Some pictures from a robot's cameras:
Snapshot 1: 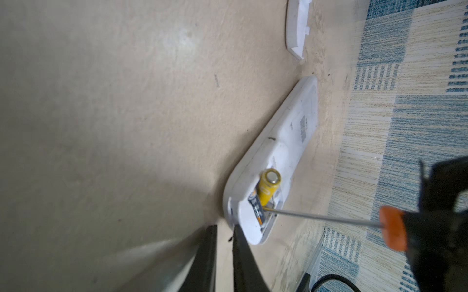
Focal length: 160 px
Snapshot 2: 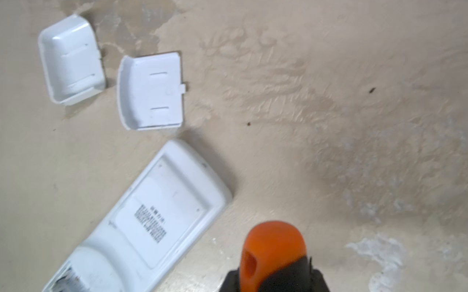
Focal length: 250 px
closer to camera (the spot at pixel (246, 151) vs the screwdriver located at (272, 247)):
screwdriver located at (272, 247)
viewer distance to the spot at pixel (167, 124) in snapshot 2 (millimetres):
182
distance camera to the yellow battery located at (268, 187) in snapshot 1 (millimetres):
98
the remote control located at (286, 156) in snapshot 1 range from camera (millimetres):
121
